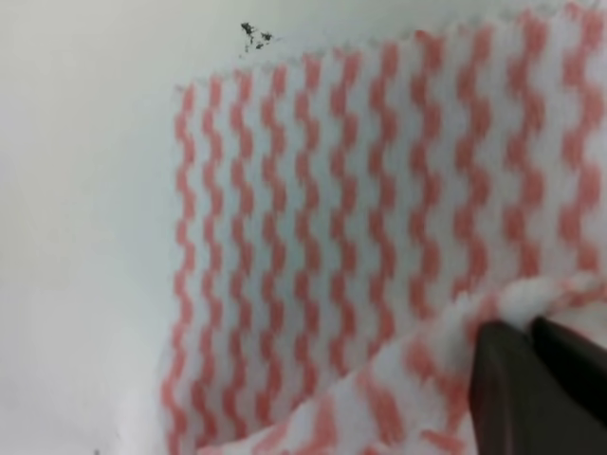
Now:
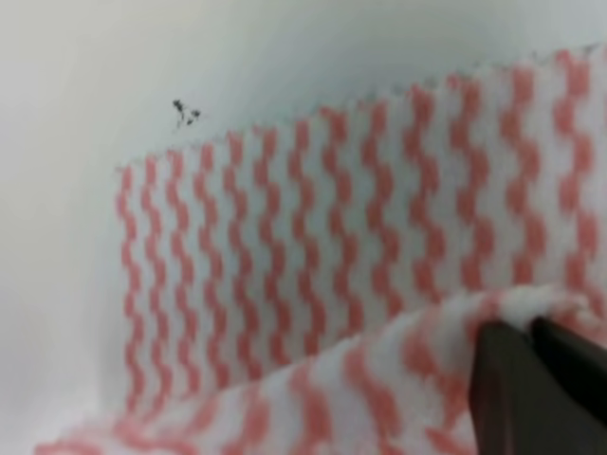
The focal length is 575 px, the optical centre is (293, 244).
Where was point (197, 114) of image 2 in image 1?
[268, 37]
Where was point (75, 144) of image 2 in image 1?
[133, 71]
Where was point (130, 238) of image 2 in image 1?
[191, 167]
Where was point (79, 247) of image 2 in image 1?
[134, 178]
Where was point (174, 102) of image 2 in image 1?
[243, 25]
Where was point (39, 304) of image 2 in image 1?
[90, 236]
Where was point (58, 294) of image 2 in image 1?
[111, 226]
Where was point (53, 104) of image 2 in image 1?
[110, 29]
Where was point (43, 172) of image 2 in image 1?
[97, 101]
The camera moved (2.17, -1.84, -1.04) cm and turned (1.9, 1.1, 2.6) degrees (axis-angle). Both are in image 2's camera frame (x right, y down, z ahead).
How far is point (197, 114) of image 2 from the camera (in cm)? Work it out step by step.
Same point in image 1: (268, 37)
Lens distortion: small
With the camera's turn undone = (268, 37) rotated by (-1.9, -1.1, -2.6) degrees = (248, 60)
Parallax in y = 60 − 114 = -54 px
Pixels from centre = 60 − 244 = -184 px
Depth = (focal length × move down − pixels from centre × move ahead) ÷ parallax = (575 × (-1.84) − (-184) × (-1.04)) ÷ (-54) = (-1058 − 191.36) ÷ (-54) = -1249.36 ÷ (-54) = 23.1 cm
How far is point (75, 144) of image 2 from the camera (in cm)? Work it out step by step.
Same point in image 1: (133, 71)
Lens distortion: small
With the camera's turn undone = (133, 71) rotated by (-1.9, -1.1, -2.6) degrees = (115, 98)
Parallax in y = 98 − 144 = -46 px
Pixels from centre = 98 − 244 = -146 px
Depth = (focal length × move down − pixels from centre × move ahead) ÷ parallax = (575 × (-1.84) − (-146) × (-1.04)) ÷ (-46) = (-1058 − 151.84) ÷ (-46) = -1209.84 ÷ (-46) = 26.3 cm
